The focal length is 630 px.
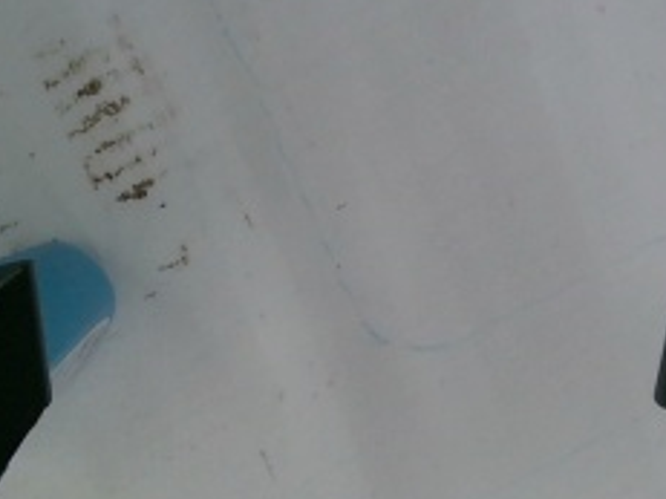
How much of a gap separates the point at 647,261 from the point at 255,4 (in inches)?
8.04

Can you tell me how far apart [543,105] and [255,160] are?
126 millimetres

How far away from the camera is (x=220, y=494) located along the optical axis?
27.2cm

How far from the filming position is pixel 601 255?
0.934 ft

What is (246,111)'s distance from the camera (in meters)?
0.257

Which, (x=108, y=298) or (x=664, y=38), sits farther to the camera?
(x=664, y=38)

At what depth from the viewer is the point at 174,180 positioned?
25.6 centimetres

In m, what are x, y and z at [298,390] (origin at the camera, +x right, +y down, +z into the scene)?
(-0.015, 0.061, 0.272)

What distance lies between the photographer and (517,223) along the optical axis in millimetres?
278

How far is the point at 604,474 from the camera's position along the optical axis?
296 mm

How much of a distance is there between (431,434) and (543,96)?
155mm

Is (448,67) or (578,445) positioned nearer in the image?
(448,67)

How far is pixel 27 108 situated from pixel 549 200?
0.223 meters

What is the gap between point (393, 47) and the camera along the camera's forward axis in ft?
0.863

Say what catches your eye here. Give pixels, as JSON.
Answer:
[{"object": "blue bottle", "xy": [47, 304]}]

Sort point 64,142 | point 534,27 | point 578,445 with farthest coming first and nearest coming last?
point 578,445 > point 534,27 > point 64,142

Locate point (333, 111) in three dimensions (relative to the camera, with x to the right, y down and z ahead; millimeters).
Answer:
(0, -58, 262)

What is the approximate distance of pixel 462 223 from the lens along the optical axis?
0.275 m
